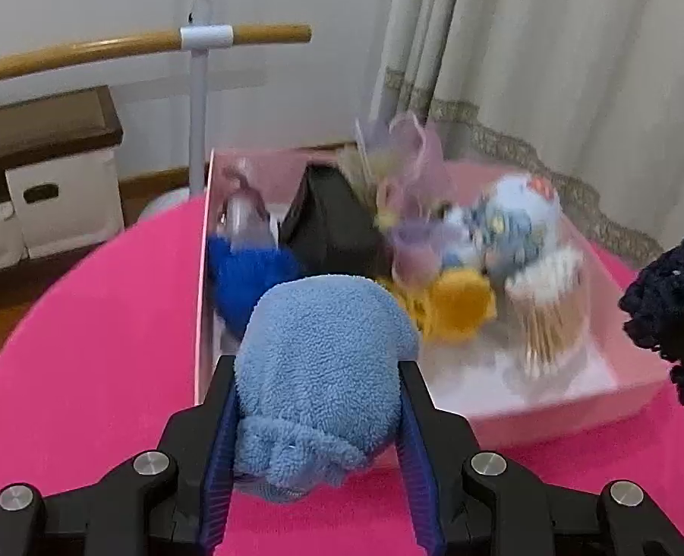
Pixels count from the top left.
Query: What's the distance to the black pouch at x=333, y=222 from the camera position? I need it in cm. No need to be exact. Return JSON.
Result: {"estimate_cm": 28}
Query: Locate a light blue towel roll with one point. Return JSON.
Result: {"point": [322, 366]}
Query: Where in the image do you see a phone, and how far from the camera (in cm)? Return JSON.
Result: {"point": null, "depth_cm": null}
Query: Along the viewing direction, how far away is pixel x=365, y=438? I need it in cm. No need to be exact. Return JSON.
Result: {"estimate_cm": 10}
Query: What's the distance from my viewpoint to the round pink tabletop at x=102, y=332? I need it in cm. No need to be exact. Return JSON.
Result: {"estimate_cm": 27}
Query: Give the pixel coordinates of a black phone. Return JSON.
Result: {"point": null}
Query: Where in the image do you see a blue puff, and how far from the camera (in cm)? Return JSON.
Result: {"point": [250, 275], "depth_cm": 28}
